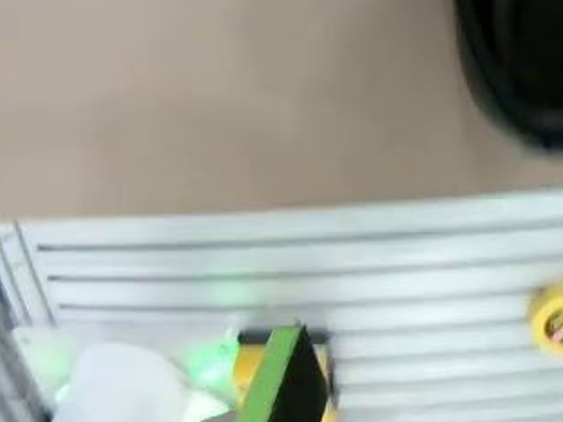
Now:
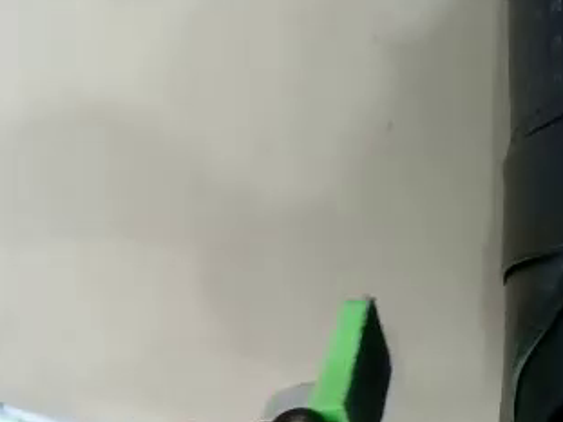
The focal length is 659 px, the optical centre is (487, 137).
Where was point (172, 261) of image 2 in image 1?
[218, 20]
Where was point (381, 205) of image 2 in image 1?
out of view
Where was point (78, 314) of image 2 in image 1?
[143, 92]
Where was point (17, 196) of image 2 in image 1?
[97, 2]
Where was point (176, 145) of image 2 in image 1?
out of view
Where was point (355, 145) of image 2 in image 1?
out of view
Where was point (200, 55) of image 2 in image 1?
out of view
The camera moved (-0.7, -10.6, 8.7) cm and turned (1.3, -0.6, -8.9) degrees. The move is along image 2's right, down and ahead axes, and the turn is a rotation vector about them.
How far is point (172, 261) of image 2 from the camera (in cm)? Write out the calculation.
In image 1: (218, 20)
Lens distortion: too large to triangulate
Estimated depth: about 19.9 cm
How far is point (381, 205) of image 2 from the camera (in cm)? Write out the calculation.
In image 1: out of view, so can't triangulate
Estimated depth: about 19.4 cm
